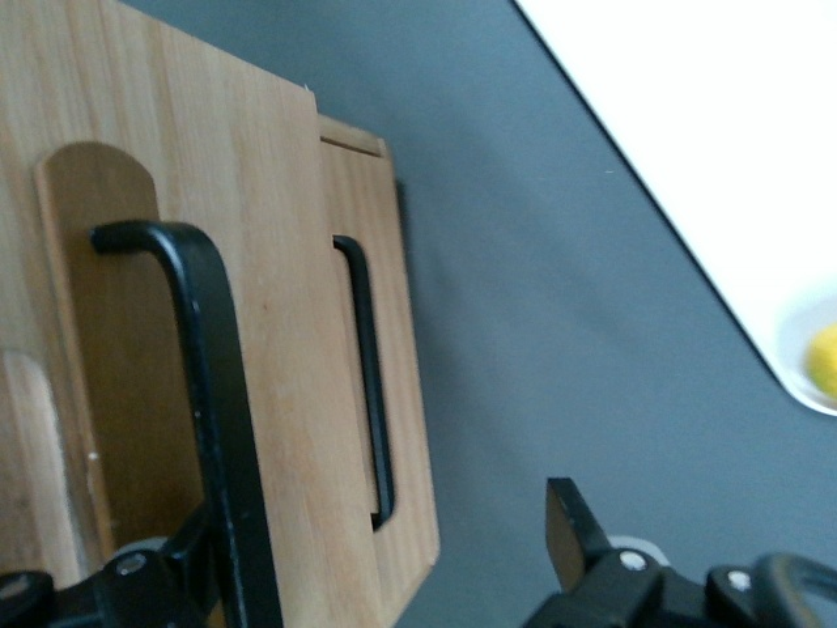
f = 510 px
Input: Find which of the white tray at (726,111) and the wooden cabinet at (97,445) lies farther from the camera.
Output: The white tray
